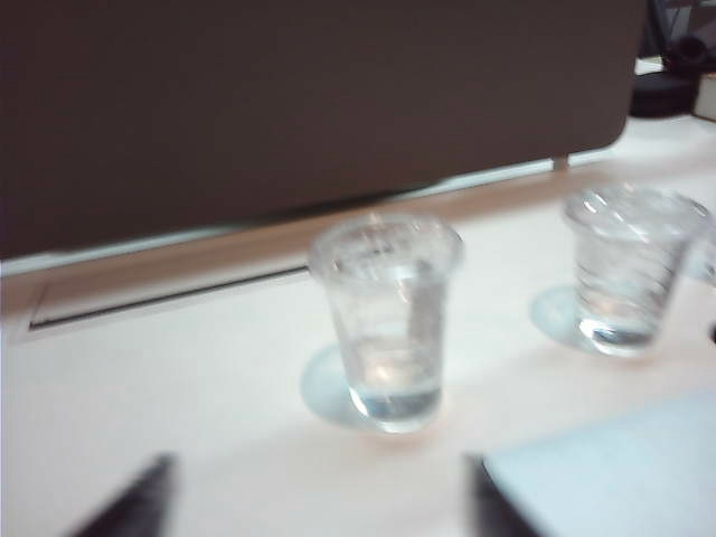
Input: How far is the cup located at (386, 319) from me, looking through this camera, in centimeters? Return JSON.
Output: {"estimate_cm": 29.9}
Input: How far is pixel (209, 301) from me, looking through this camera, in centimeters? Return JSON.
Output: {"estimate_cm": 51.2}
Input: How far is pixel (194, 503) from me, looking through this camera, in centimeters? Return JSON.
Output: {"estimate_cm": 30.9}
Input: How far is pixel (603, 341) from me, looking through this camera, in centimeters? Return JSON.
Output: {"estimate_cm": 39.5}
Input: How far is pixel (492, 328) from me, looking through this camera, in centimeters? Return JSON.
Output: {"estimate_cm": 43.7}
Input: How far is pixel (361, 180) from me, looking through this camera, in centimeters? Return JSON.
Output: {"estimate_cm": 66.3}
